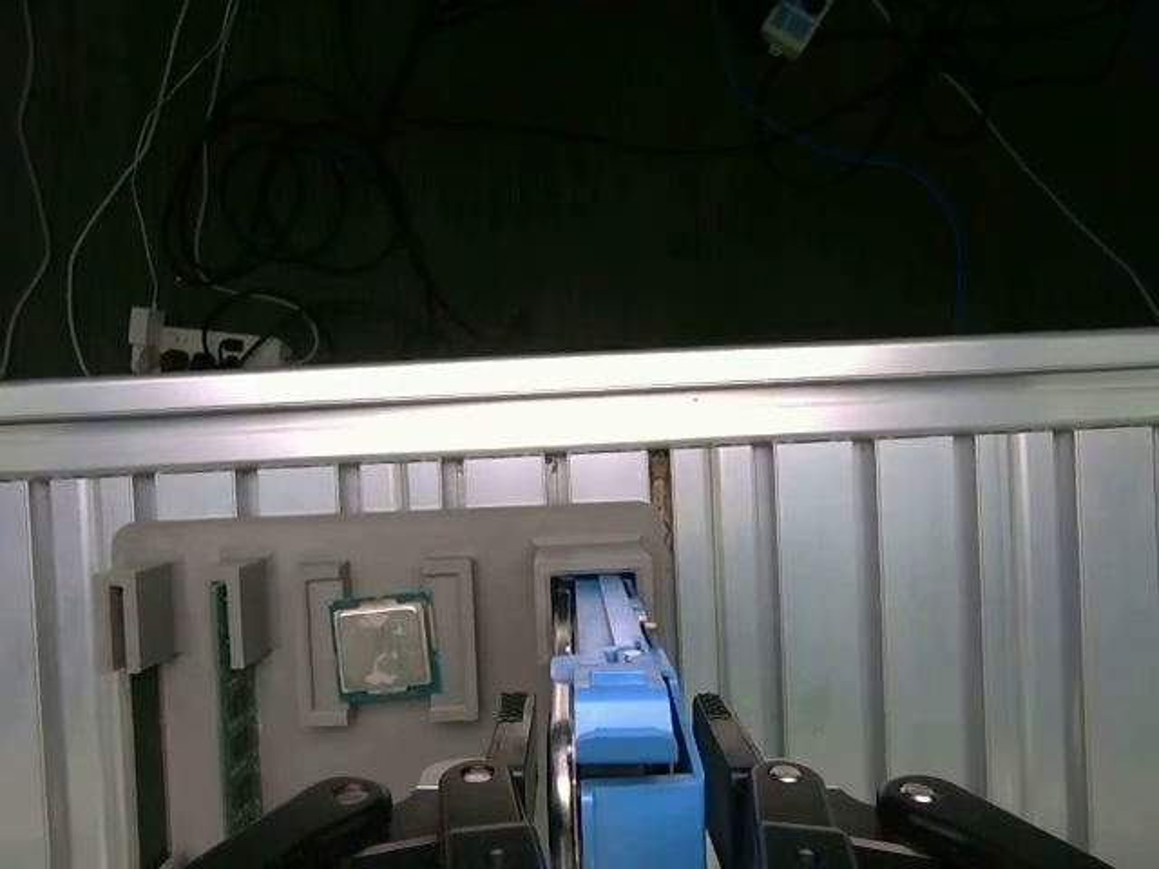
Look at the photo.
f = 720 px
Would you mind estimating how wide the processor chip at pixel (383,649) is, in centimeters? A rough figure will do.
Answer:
4 centimeters.
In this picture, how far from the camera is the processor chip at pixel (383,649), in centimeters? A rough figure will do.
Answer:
26 centimeters.
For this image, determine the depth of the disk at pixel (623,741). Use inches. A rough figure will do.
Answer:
5 inches.
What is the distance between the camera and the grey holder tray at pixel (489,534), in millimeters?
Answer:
268 millimeters.
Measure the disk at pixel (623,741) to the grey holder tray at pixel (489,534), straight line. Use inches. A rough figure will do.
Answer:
6 inches.
